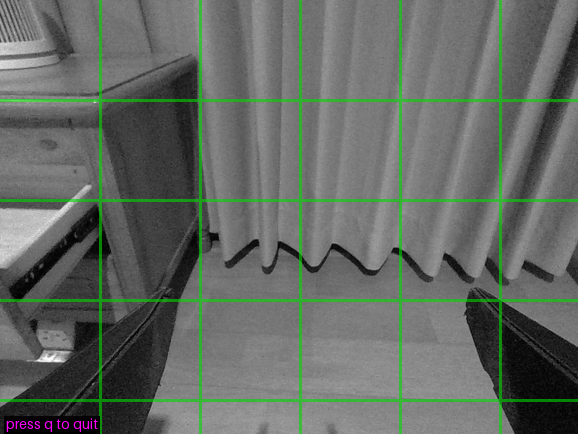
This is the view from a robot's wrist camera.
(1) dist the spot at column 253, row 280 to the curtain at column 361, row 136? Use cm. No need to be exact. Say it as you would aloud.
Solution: forty-five centimetres
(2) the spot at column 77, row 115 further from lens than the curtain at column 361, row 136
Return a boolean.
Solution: false
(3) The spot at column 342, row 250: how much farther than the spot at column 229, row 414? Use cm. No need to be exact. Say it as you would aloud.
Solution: forty centimetres
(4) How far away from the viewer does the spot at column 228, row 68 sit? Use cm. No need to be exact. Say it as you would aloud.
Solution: seventy-one centimetres
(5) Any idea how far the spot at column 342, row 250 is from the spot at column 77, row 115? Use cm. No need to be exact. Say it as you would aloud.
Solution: seventy-five centimetres
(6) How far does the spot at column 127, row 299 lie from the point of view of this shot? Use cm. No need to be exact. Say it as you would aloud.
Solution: sixty centimetres
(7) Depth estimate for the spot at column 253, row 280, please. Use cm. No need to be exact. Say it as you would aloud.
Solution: ninety-three centimetres
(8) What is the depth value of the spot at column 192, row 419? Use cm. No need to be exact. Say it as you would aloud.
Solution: sixty-one centimetres
